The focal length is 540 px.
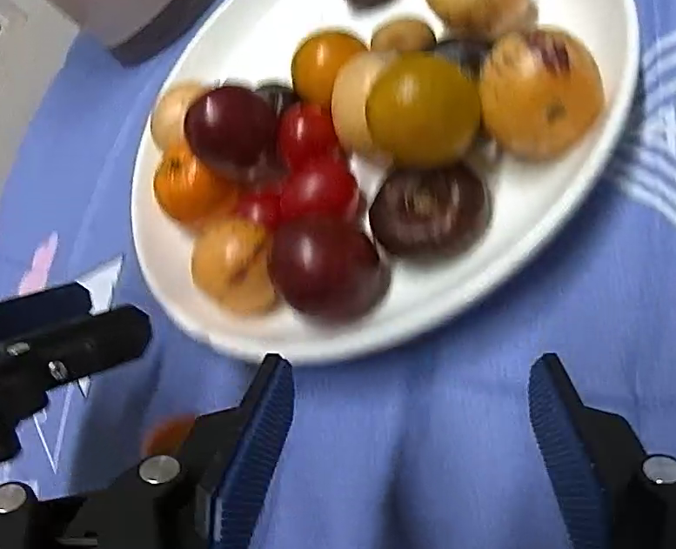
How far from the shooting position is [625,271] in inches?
6.41

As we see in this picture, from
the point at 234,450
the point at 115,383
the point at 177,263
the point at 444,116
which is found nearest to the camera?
the point at 234,450

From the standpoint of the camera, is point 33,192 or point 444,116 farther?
point 33,192

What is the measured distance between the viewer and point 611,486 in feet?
0.232

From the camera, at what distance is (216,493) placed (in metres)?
0.078

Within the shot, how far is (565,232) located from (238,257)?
0.120 meters

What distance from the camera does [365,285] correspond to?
18.3cm

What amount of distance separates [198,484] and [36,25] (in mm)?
1505

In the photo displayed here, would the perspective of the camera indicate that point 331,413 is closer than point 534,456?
No

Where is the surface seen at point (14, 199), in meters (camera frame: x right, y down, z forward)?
(-0.333, -0.068, 0.470)

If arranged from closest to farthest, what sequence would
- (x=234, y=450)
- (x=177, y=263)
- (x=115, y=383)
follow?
(x=234, y=450) < (x=177, y=263) < (x=115, y=383)

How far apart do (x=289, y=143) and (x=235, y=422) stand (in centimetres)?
15.0

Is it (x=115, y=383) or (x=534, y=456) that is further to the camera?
(x=115, y=383)

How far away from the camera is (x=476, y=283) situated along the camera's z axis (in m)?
0.153

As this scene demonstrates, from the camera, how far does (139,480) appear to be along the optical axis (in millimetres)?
78

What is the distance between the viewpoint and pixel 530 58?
0.486 ft

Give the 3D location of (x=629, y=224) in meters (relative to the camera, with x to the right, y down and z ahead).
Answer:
(0.102, -0.017, 0.167)

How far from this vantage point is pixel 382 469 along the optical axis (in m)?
0.188

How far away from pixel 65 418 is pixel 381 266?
24.6 centimetres

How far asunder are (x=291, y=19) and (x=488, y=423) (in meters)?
0.254

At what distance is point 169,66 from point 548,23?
0.297 m

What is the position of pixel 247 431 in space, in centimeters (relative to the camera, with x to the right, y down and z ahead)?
(-1.7, 2.9, 9.4)

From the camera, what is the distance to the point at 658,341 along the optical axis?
0.150 m
